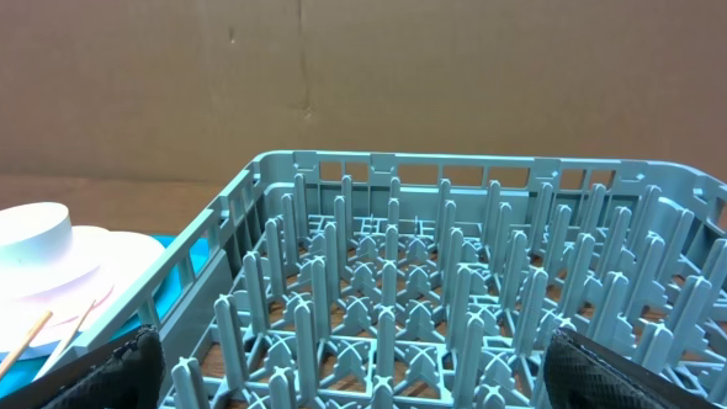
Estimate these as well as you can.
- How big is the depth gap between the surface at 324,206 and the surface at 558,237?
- 9.7 centimeters.
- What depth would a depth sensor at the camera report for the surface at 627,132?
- 55.9 centimeters.
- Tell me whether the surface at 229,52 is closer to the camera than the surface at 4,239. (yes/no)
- No.
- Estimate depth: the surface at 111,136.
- 65.1 centimeters.
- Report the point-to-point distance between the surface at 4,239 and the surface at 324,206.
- 31.0 centimeters.
